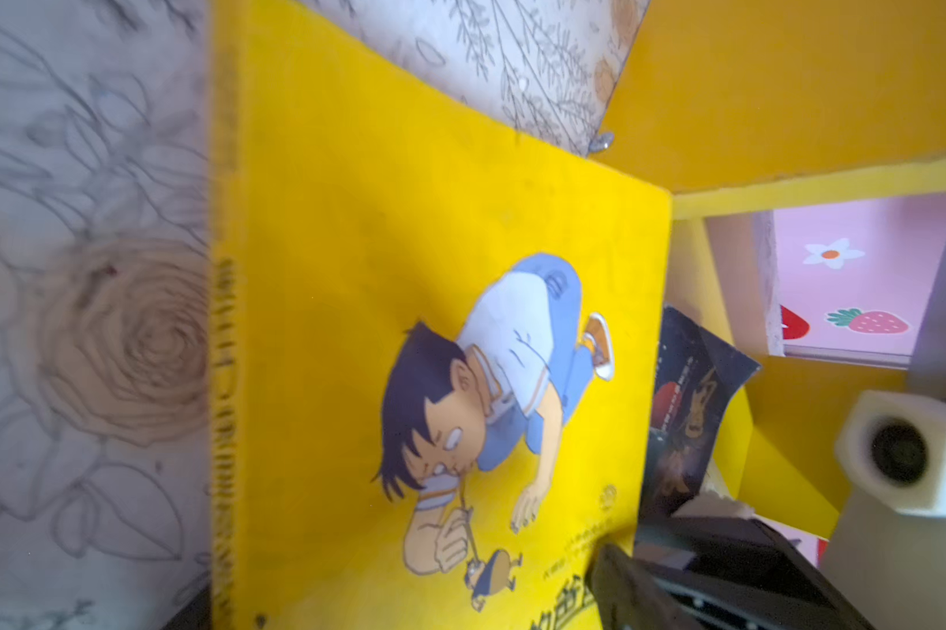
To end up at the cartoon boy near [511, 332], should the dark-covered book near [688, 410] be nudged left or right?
left
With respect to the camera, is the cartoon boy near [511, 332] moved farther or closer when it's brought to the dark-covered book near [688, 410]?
farther
